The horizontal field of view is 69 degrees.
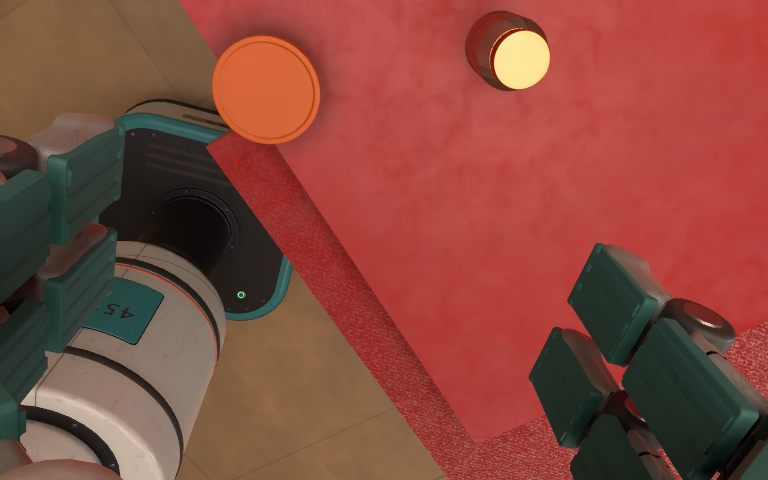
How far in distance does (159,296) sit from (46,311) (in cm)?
72.1

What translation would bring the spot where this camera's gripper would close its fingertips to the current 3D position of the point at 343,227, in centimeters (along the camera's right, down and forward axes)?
(-4.0, -2.2, 50.8)

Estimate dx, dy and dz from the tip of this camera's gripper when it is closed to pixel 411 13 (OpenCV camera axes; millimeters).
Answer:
(36, -232, 406)

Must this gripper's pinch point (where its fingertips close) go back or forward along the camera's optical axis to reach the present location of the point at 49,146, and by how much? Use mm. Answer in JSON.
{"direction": "back", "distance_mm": 43}

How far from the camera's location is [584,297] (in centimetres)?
14.7

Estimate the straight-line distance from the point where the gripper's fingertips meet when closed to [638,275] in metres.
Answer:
0.071

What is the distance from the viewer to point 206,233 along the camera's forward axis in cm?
112.0

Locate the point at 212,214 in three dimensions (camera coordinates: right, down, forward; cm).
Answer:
(-36.6, -5.4, 118.8)

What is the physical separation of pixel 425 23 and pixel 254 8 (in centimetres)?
17.0

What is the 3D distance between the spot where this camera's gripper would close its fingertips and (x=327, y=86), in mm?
469

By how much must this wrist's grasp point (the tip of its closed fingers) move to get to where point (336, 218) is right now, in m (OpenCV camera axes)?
(-0.047, -0.032, 0.503)

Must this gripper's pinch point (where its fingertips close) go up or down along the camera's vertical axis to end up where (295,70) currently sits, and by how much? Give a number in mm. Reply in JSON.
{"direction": "up", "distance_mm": 169}

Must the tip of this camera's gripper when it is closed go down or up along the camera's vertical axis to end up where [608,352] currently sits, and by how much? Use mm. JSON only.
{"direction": "down", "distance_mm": 20}

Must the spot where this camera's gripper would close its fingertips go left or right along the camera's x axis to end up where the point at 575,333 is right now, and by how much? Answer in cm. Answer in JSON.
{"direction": "right", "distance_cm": 6.2}

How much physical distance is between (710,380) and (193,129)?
117.7 cm

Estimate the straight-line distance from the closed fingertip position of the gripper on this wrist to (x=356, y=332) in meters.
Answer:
0.675

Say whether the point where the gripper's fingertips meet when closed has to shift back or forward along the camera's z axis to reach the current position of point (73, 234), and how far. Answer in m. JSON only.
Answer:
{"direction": "back", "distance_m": 0.033}

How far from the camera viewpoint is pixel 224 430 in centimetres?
179.1

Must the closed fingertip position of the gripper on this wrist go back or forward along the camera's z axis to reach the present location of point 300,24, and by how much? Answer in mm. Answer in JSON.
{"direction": "forward", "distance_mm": 406}

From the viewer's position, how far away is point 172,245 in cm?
101.6
